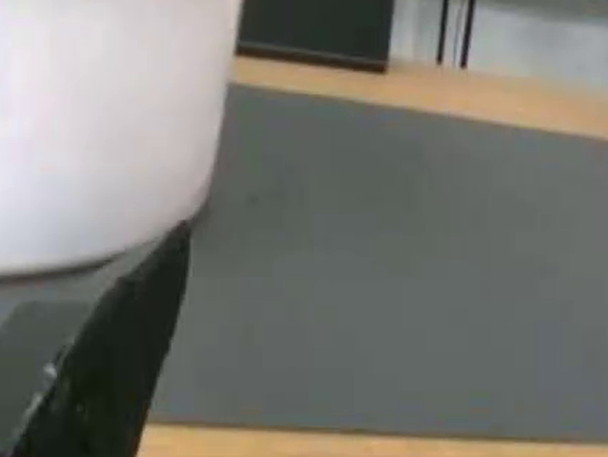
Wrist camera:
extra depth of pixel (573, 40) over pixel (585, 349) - 2786 mm.
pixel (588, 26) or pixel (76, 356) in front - Pixel (76, 356).
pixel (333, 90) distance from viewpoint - 607 mm.
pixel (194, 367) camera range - 236 mm.
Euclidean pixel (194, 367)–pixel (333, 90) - 395 mm.
